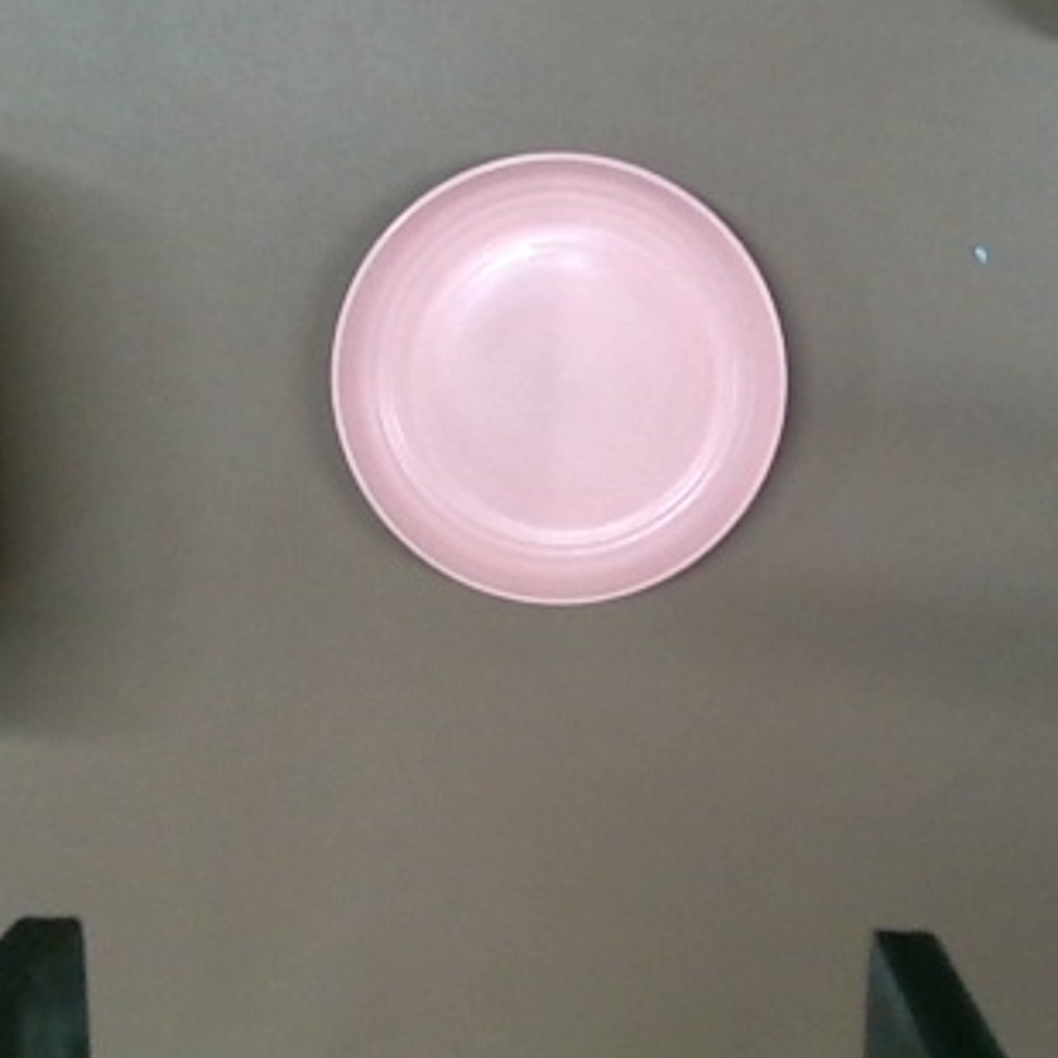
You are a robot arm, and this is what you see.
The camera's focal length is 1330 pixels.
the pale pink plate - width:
7.9 in
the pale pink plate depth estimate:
23.5 in
